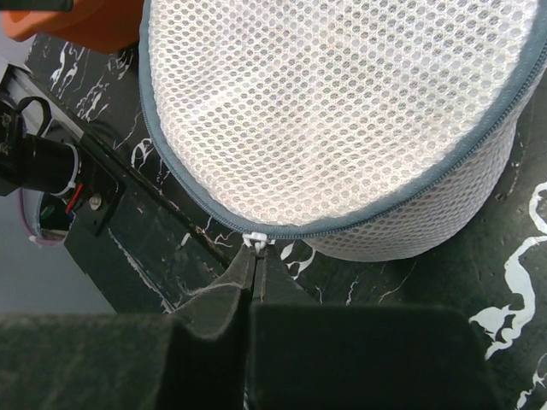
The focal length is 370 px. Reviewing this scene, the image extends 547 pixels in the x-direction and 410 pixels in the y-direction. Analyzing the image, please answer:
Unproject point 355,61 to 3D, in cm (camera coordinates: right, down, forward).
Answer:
(3.1, -5.4, 13.8)

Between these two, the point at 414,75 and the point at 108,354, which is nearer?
the point at 108,354

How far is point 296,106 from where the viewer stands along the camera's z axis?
0.147 m

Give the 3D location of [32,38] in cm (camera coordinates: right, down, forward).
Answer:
(-39.2, -27.0, 60.1)

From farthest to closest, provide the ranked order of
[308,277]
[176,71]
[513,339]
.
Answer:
1. [308,277]
2. [513,339]
3. [176,71]

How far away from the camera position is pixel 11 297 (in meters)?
0.502

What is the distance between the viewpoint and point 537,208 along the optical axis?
20.2 centimetres

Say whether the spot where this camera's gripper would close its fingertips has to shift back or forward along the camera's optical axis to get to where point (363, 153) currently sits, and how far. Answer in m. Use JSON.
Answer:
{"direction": "back", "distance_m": 0.018}

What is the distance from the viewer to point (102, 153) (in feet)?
1.444

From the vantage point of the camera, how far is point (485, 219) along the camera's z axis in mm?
215

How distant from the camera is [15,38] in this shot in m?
0.366

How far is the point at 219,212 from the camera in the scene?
144mm

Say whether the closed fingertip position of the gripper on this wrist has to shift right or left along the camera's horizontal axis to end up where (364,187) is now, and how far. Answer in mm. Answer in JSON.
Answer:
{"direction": "right", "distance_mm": 37}

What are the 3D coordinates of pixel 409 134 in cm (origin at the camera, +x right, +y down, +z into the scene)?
(4.5, -2.3, 12.3)

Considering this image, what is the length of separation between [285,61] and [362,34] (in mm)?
32

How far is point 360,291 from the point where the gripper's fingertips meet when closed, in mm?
124

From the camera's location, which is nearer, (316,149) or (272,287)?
(272,287)

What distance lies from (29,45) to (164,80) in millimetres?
599

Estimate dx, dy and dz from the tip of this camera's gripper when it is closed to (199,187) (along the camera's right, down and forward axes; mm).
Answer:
(-24, -26, 1)

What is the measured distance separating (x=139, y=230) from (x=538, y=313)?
339mm

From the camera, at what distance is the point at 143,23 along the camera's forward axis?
174 mm

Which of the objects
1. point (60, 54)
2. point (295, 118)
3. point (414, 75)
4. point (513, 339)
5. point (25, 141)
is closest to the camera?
point (414, 75)

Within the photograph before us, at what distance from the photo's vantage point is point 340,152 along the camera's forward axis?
0.134m

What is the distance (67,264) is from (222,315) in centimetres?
43.9

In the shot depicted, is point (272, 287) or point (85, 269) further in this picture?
point (85, 269)

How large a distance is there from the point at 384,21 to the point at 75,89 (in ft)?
1.601

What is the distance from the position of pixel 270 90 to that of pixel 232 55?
0.085ft
